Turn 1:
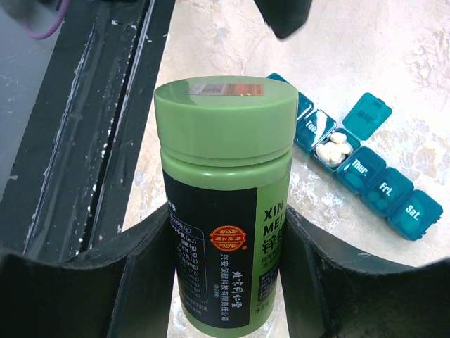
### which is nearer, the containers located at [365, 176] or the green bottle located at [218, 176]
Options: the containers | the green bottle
the green bottle

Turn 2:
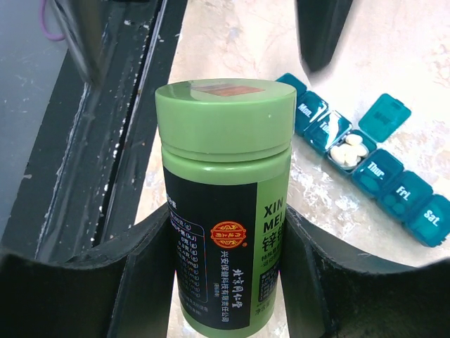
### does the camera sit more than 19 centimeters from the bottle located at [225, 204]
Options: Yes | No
No

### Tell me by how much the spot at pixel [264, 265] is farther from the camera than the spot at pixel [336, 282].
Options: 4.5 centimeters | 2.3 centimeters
4.5 centimeters

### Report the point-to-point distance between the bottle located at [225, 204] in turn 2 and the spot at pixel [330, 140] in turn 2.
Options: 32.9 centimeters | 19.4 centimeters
19.4 centimeters

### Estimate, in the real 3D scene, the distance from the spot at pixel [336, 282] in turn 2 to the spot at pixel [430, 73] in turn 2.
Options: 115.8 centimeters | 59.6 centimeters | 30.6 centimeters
30.6 centimeters

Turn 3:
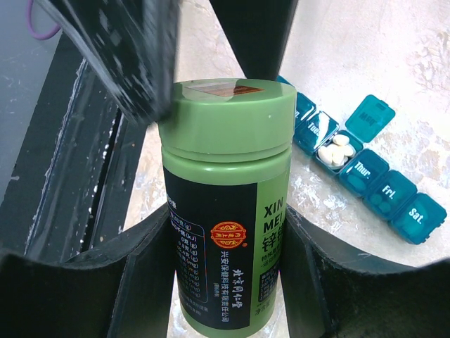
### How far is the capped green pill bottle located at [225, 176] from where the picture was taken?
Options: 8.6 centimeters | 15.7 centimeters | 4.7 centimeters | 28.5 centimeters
8.6 centimeters

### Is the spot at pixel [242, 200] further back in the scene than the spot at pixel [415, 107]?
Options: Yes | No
No

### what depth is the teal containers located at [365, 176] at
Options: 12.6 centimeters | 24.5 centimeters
24.5 centimeters

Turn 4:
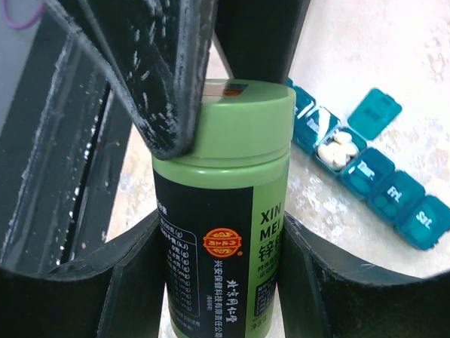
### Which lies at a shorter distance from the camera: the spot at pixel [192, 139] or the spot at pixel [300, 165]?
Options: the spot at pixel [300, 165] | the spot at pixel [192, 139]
the spot at pixel [192, 139]

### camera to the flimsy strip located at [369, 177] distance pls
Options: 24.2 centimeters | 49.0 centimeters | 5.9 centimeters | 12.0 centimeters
24.2 centimeters

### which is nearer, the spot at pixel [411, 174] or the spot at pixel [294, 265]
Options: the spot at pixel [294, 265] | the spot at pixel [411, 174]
the spot at pixel [294, 265]

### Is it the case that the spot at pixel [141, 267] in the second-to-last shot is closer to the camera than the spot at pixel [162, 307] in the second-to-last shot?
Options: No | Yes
Yes

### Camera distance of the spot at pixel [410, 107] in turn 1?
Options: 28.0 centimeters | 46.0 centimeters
28.0 centimeters

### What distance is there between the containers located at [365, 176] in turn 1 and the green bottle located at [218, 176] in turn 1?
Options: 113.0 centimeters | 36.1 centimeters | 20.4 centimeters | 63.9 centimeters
20.4 centimeters

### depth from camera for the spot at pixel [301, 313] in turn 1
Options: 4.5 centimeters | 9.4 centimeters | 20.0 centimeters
9.4 centimeters

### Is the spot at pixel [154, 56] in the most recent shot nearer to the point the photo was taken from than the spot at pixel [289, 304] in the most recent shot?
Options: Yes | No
Yes

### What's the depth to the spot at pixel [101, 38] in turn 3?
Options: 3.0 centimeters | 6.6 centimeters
6.6 centimeters

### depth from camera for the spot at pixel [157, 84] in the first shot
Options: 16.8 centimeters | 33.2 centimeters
33.2 centimeters

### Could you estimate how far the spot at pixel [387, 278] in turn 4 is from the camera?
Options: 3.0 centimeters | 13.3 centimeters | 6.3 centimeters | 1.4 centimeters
6.3 centimeters

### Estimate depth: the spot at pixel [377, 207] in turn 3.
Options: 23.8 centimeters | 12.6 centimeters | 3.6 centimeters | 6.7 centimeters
23.8 centimeters

